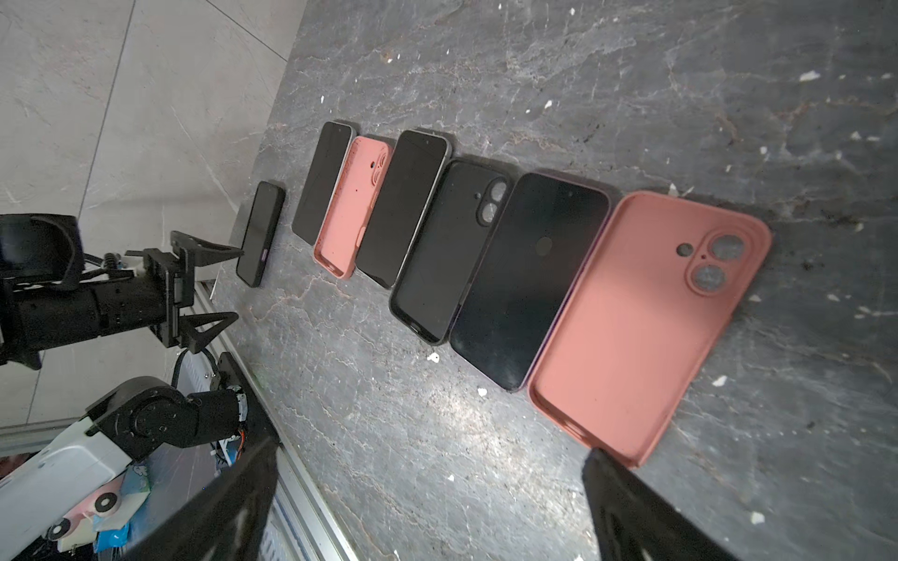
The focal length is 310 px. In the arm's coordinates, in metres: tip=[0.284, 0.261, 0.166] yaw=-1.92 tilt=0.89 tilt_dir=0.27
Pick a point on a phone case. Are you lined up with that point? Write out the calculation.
Phone case: at (643, 320)
Going straight down, the gripper lands at: (554, 399)
Gap right in the image ≈ 0.058 m
Gap up in the image ≈ 0.049 m
Image right, in the arm's axes = (cos(yaw), sin(yaw)) = (cos(-1.92), sin(-1.92)) = (-0.342, -0.940)
Image up, in the arm's axes = (-sin(yaw), cos(yaw)) = (0.940, -0.342)
Move = gap right · image right + gap up · image up = 0.058 · (-0.342, -0.940) + 0.049 · (0.940, -0.342) = (0.026, -0.071) m
Target = tip + move = (0.284, 0.261) + (0.026, -0.071) = (0.310, 0.190) m
Distance to move = √(0.026² + (-0.071)²) = 0.076 m
Lined up (within 0.02 m)? 0.076 ≥ 0.02, so no
